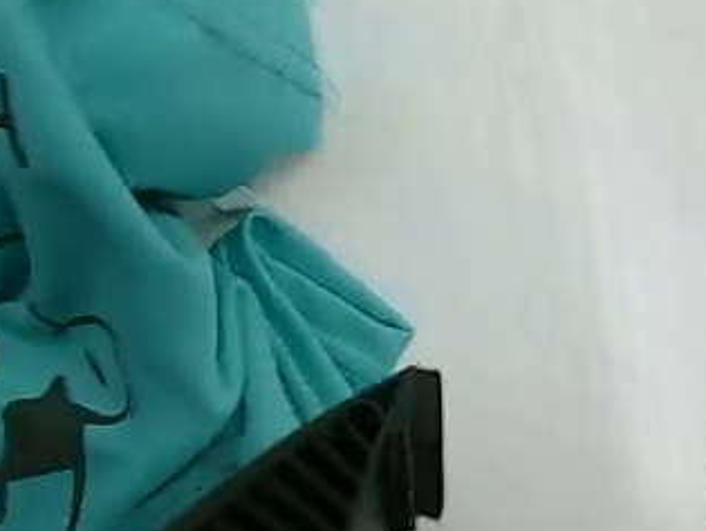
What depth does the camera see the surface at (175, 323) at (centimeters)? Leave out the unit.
21.9
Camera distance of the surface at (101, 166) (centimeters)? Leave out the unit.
20.3
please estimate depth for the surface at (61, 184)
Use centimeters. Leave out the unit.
20.4
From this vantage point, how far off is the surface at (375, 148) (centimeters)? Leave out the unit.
23.3
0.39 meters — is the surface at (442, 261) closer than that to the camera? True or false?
True
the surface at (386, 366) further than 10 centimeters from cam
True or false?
True
